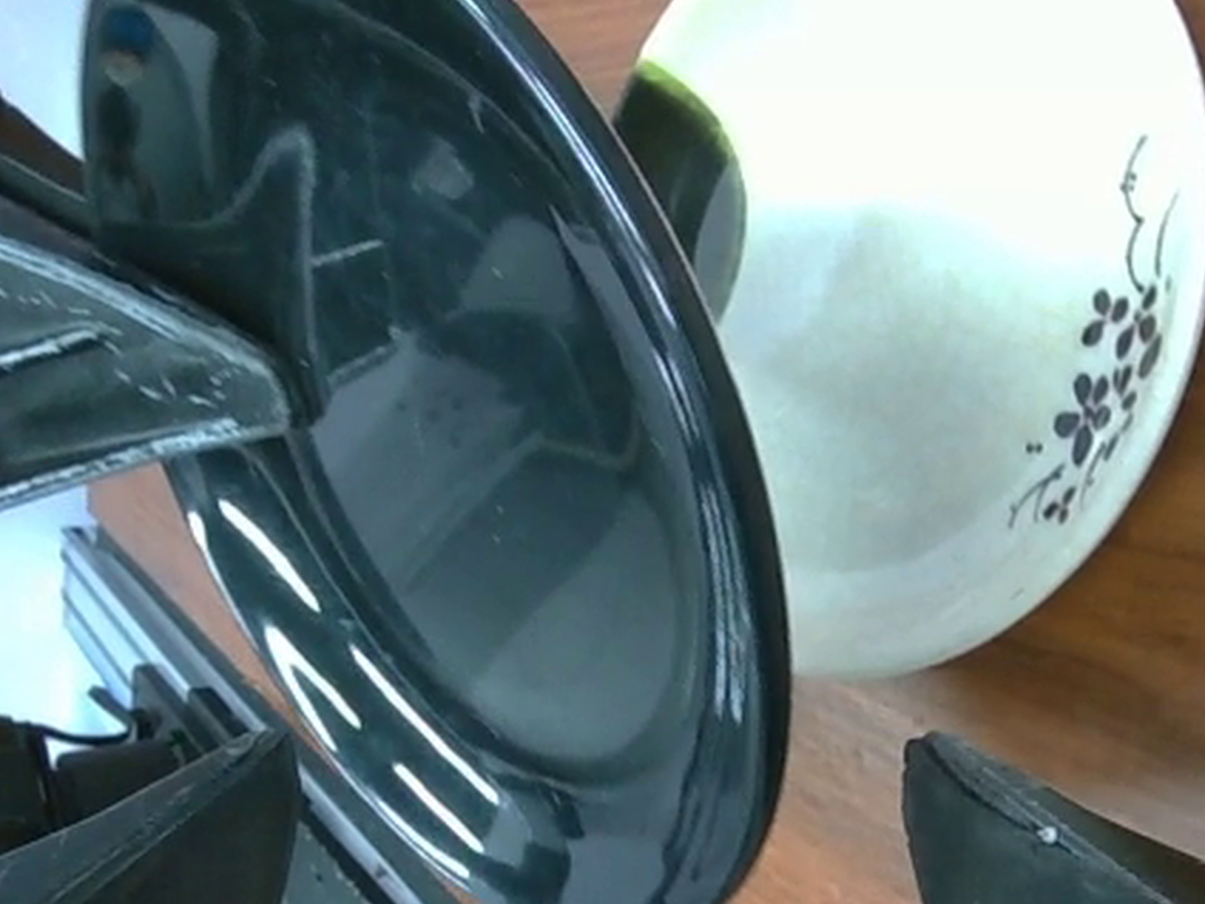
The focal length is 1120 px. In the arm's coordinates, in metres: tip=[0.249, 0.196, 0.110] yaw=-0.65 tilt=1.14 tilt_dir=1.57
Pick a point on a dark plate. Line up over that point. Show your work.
Dark plate: pixel (504, 584)
Where the gripper would land: (610, 746)
Error right in the picture ≈ -0.020 m
Error up in the picture ≈ 0.021 m
Picture right, in the arm's axes = (cos(yaw), sin(yaw)) = (cos(-0.65), sin(-0.65)) = (0.796, -0.605)
Picture up, in the arm's axes = (-sin(yaw), cos(yaw)) = (0.605, 0.796)
Move = error right * picture right + error up * picture up = -0.020 * (0.796, -0.605) + 0.021 * (0.605, 0.796) = (-0.003, 0.029) m
Goal = tip + move = (0.249, 0.196) + (-0.003, 0.029) = (0.246, 0.225) m
Length of the move = sqrt((-0.003)^2 + 0.029^2) = 0.029 m
Lined up already (within 0.02 m)? 0.029 >= 0.02, so no
